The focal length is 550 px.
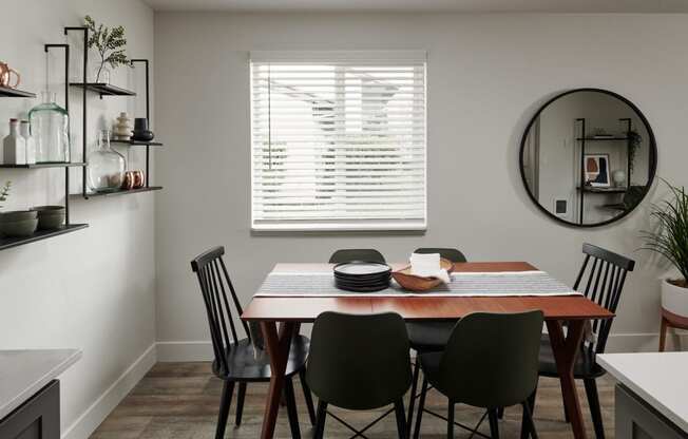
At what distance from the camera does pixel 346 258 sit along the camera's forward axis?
11.0 ft

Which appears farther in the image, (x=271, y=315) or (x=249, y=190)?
(x=249, y=190)

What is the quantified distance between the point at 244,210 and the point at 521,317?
7.65ft

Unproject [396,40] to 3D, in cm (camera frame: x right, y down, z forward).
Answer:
(36, -125, 381)

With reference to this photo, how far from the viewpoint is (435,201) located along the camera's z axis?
388 cm

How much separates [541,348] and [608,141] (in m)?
1.83

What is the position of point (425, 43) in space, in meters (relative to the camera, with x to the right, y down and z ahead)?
(0.57, -1.23, 3.81)

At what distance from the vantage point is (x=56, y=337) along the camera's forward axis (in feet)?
8.23

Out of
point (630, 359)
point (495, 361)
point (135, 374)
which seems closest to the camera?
point (630, 359)

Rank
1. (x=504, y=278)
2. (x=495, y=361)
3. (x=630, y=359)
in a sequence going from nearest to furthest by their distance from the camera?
(x=630, y=359), (x=495, y=361), (x=504, y=278)

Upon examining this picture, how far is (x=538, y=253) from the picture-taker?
3922mm

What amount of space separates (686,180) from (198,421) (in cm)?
364

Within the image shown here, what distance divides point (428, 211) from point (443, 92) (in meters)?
0.84

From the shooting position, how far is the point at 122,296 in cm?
334

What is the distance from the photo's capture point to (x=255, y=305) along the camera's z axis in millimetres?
2379

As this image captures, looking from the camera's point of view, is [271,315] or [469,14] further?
[469,14]

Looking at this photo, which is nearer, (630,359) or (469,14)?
(630,359)

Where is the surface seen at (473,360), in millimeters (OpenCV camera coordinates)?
(494, 538, 2086)

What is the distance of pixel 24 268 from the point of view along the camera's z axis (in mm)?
2250

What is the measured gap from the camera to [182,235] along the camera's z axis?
386cm

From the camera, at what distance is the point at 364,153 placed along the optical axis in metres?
3.89

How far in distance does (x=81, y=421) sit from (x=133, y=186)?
49.8 inches

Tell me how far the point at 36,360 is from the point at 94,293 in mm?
1584
